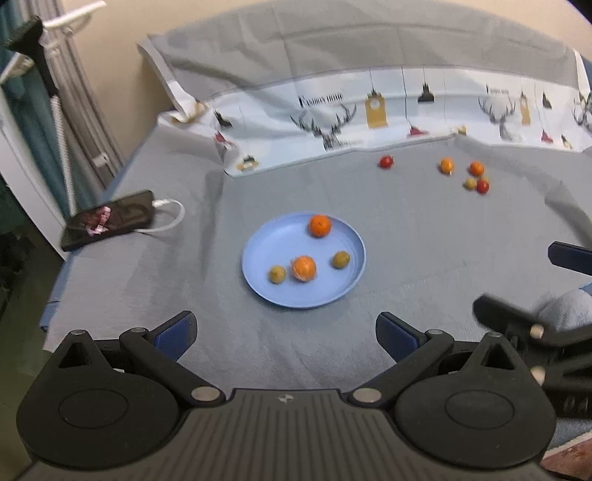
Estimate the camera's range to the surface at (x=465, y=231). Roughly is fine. Depth: 44 cm.
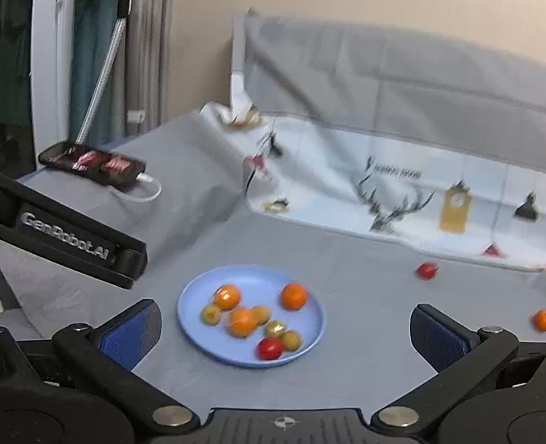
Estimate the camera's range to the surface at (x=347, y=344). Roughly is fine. Depth: 50 cm.
